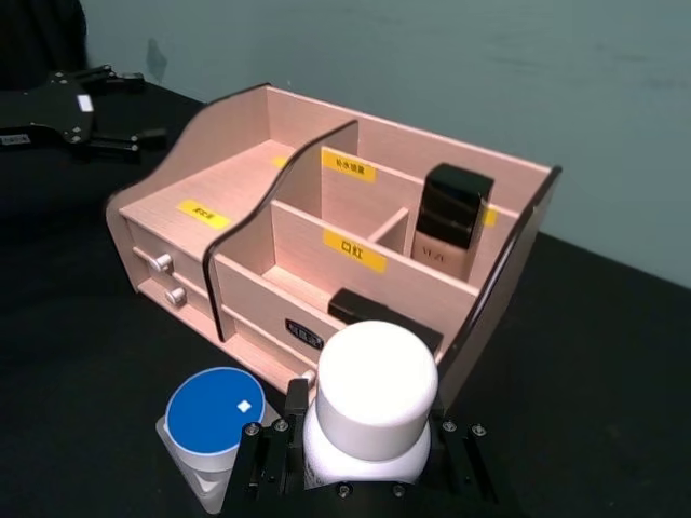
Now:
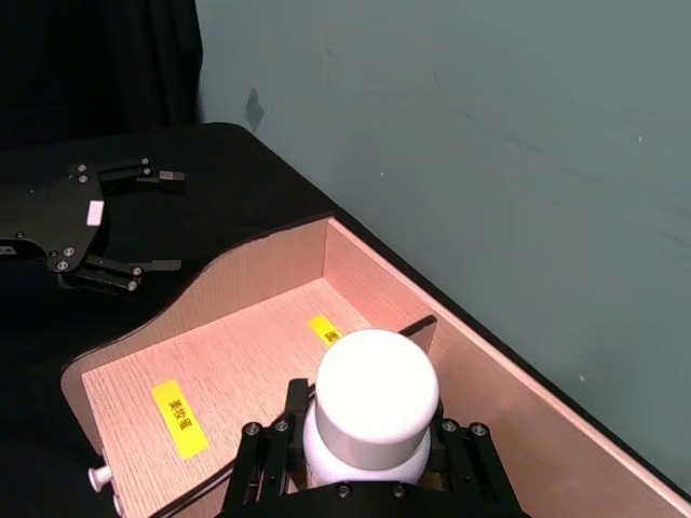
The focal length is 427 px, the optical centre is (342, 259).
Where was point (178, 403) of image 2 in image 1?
[199, 209]
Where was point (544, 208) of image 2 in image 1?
[414, 68]
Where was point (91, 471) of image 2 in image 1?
[152, 259]
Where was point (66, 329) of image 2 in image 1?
[62, 234]
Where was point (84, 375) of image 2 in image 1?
[121, 209]
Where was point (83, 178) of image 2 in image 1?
[63, 81]
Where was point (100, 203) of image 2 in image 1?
[86, 96]
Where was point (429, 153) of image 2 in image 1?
[324, 52]
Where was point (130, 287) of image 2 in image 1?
[133, 148]
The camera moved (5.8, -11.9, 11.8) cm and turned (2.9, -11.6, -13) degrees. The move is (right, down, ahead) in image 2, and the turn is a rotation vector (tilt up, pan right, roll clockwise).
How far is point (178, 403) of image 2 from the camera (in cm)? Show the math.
Match in image 1: (199, 209)
Lens distortion: small
Corrected for the turn = (199, 209) rotated by (-2.9, 11.6, 13) degrees = (302, 212)
Parallax in y = 212 − 403 = -191 px
Pixels from centre = 212 − 259 = -47 px
Depth = (focal length × move down − pixels from centre × move ahead) ÷ parallax = (427 × (-11.9) − (-47) × 11.8) ÷ (-191) = (-5081.3 − (-554.6)) ÷ (-191) = -4526.7 ÷ (-191) = 23.7 cm
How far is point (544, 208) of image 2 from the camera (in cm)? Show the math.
Match in image 1: (414, 68)
Lens distortion: small
Corrected for the turn = (414, 68) rotated by (-2.9, 11.6, 13) degrees = (546, 113)
Parallax in y = 113 − 208 = -95 px
Pixels from centre = 113 − 259 = -146 px
Depth = (focal length × move down − pixels from centre × move ahead) ÷ parallax = (427 × (-11.9) − (-146) × 11.8) ÷ (-95) = (-5081.3 − (-1722.8)) ÷ (-95) = -3358.5 ÷ (-95) = 35.4 cm
